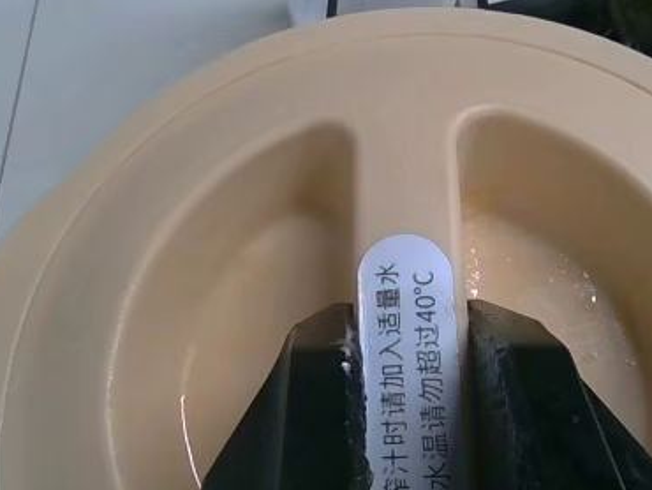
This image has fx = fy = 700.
(1) As seen in the photo, which lies farther from the camera: the point at 67,78 or the glossy white paper label @ 407,356?
Solution: point at 67,78
(2) Distance, the glossy white paper label @ 407,356 to the lid @ 379,427 in cm? Just the number.
Solution: 1.0
(3) The point at 59,66 to the point at 340,436, how far in cm? Just the number.
Solution: 31.8
(4) need distance the point at 67,78 to the point at 399,194
Give it in cm. Just the number.
Solution: 27.5
(5) Which of the point at 59,66 and the lid @ 379,427 is the camera farther from?
Solution: point at 59,66
(6) Depth estimate for the point at 522,326, please. Give it in cm. Just the number.
Solution: 8.4
